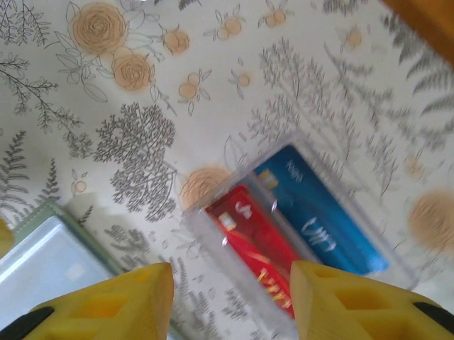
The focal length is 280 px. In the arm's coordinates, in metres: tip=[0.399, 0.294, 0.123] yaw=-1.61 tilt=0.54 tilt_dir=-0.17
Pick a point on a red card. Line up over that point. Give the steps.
Red card: pixel (255, 251)
Where the gripper would land: (219, 235)
Gap right in the picture ≈ 0.020 m
Gap up in the picture ≈ -0.007 m
Picture right, in the arm's axes = (cos(yaw), sin(yaw)) = (cos(-1.61), sin(-1.61)) = (-0.039, -0.999)
Picture up, in the arm's axes = (-sin(yaw), cos(yaw)) = (0.999, -0.039)
Move = gap right · picture right + gap up · picture up = 0.020 · (-0.039, -0.999) + (-0.007) · (0.999, -0.039) = (-0.008, -0.020) m
New position = tip + move = (0.399, 0.294) + (-0.008, -0.020) = (0.391, 0.274) m
Length of the move = √((-0.008)² + (-0.020)²) = 0.022 m
Lined up already (within 0.02 m)? 0.022 ≥ 0.02, so no
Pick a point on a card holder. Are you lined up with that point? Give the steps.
Card holder: pixel (49, 263)
Where the gripper would land: (219, 235)
Gap right in the picture ≈ -0.113 m
Gap up in the picture ≈ -0.014 m
Picture right, in the arm's axes = (cos(yaw), sin(yaw)) = (cos(-1.61), sin(-1.61)) = (-0.039, -0.999)
Picture up, in the arm's axes = (-sin(yaw), cos(yaw)) = (0.999, -0.039)
Move = gap right · picture right + gap up · picture up = -0.113 · (-0.039, -0.999) + (-0.014) · (0.999, -0.039) = (-0.010, 0.113) m
New position = tip + move = (0.399, 0.294) + (-0.010, 0.113) = (0.389, 0.407) m
Length of the move = √((-0.010)² + 0.113²) = 0.113 m
Lined up (within 0.02 m)? 0.113 ≥ 0.02, so no
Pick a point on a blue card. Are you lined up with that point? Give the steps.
Blue card: pixel (319, 219)
Where the gripper would land: (219, 235)
Gap right in the picture ≈ 0.053 m
Gap up in the picture ≈ 0.013 m
Picture right, in the arm's axes = (cos(yaw), sin(yaw)) = (cos(-1.61), sin(-1.61)) = (-0.039, -0.999)
Picture up, in the arm's axes = (-sin(yaw), cos(yaw)) = (0.999, -0.039)
Move = gap right · picture right + gap up · picture up = 0.053 · (-0.039, -0.999) + 0.013 · (0.999, -0.039) = (0.011, -0.053) m
New position = tip + move = (0.399, 0.294) + (0.011, -0.053) = (0.410, 0.241) m
Length of the move = √(0.011² + (-0.053)²) = 0.054 m
Lined up (within 0.02 m)? 0.054 ≥ 0.02, so no
